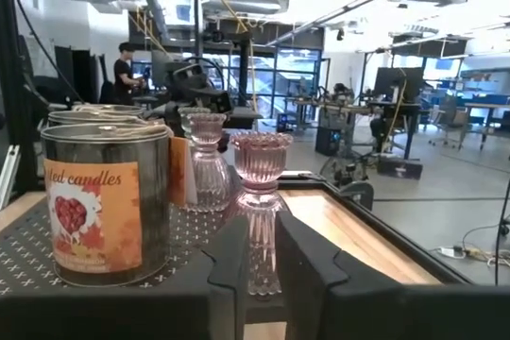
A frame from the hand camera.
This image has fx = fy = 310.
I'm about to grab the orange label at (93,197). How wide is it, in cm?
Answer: The orange label at (93,197): about 5.5 cm.
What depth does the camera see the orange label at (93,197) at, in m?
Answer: The depth is 0.178 m.
